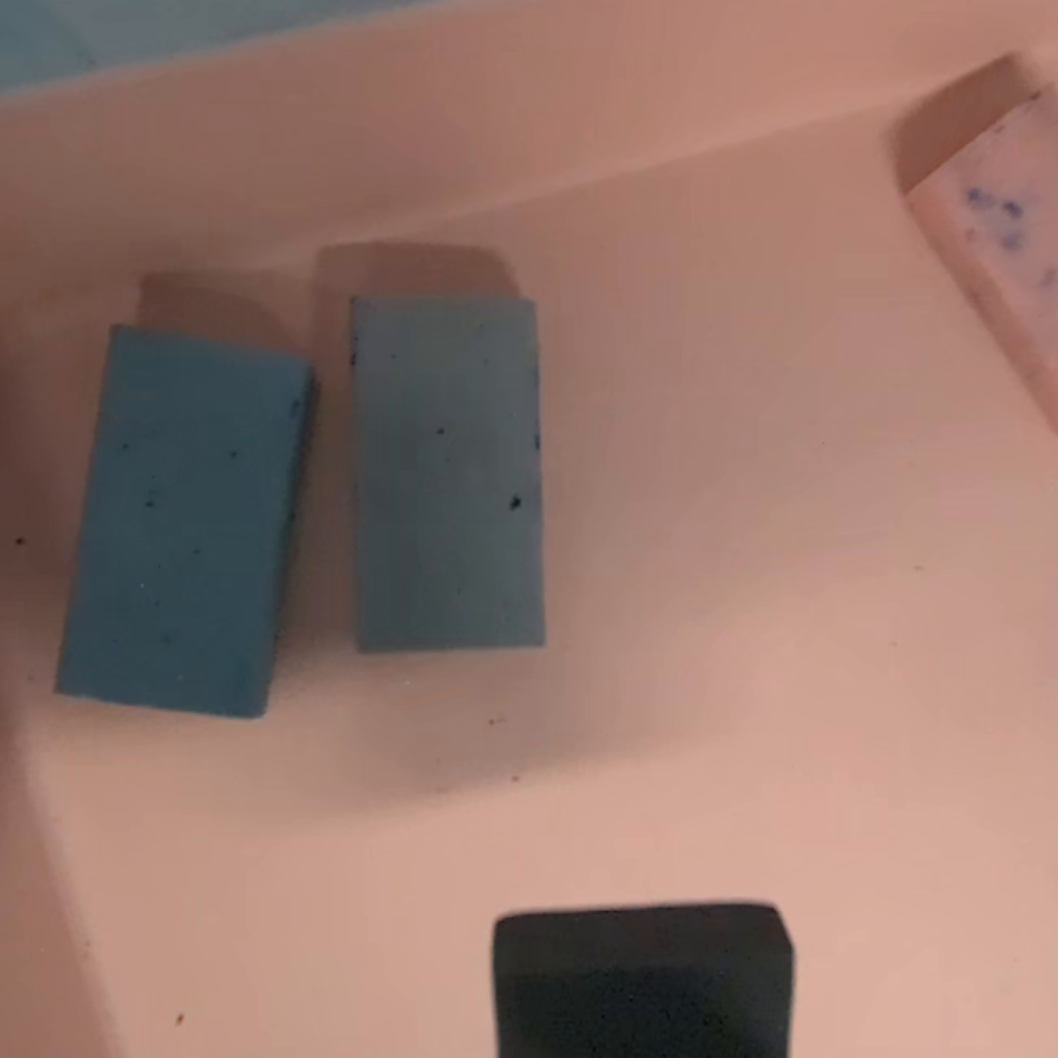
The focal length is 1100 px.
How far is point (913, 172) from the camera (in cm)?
16.2
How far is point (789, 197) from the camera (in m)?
0.159
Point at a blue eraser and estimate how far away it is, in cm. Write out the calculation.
Location: (205, 406)
Edges: (84, 508), (286, 540)
Span in pixels = sqrt((286 - 84)^2 + (540 - 508)^2) = 205 px
Real span ≈ 2.4 cm
Depth = focal length * real span / span in pixels = 1100 * 2.4 / 205 = 12.9 cm
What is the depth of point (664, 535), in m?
0.156
